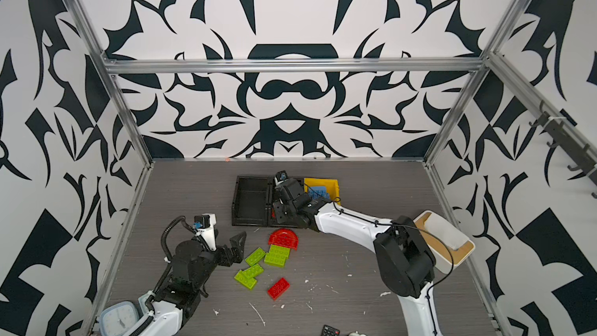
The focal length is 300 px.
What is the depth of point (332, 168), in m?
1.274
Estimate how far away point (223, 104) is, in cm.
109.0
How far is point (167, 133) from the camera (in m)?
1.187
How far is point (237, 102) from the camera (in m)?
1.087
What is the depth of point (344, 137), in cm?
121.1
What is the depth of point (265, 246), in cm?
98.6
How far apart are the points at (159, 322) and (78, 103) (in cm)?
68.8
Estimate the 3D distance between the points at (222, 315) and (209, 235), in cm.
26.7
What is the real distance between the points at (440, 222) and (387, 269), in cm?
51.3
